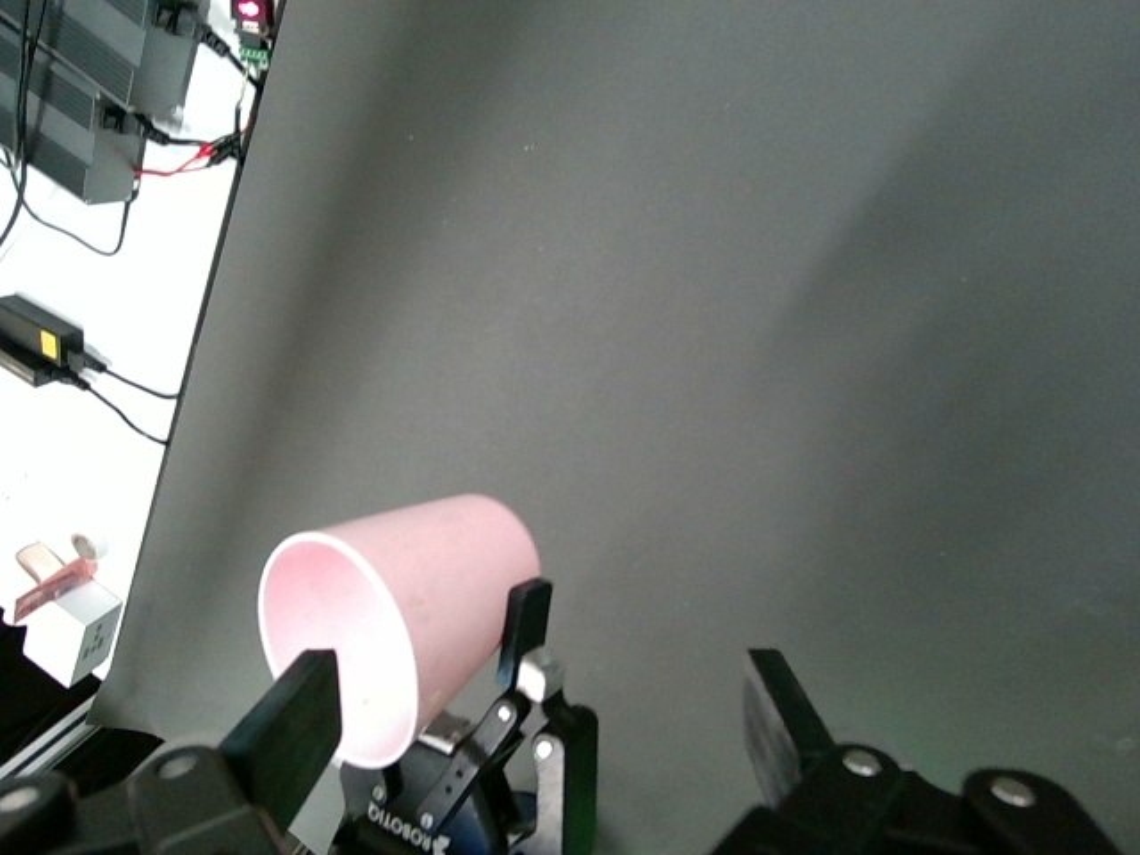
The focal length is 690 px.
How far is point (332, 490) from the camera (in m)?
0.773
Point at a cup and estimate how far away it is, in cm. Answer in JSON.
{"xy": [401, 588], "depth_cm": 23.7}
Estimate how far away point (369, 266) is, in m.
0.649
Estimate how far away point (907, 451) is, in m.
0.564
